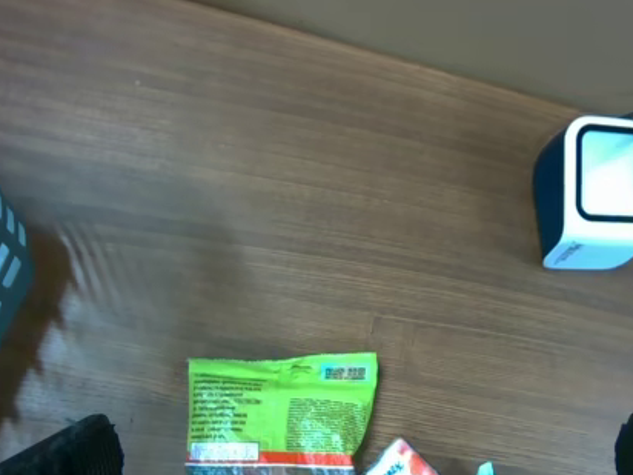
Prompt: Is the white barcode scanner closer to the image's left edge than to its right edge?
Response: No

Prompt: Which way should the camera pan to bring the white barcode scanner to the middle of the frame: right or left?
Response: Right

